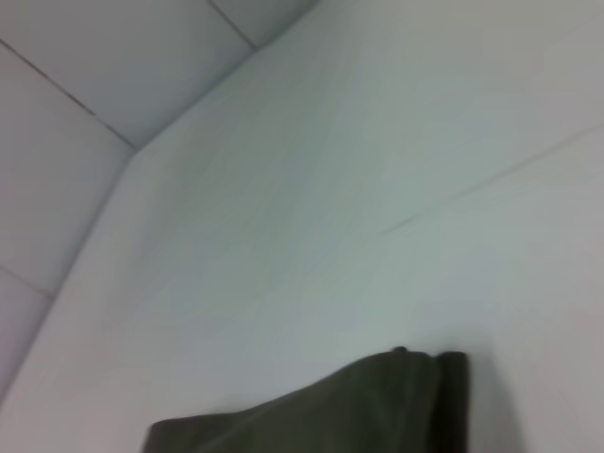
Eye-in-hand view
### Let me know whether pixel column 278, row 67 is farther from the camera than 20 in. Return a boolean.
True

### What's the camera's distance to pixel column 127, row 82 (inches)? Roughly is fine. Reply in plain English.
The depth is 42 in.

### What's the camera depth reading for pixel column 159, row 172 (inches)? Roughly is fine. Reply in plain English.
Roughly 38 in.

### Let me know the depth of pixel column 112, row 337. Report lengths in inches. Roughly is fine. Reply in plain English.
Around 26 in.

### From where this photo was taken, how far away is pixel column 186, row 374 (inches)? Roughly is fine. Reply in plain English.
Depth: 19 in.

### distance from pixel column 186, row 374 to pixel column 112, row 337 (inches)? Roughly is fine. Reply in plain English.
9 in or so.

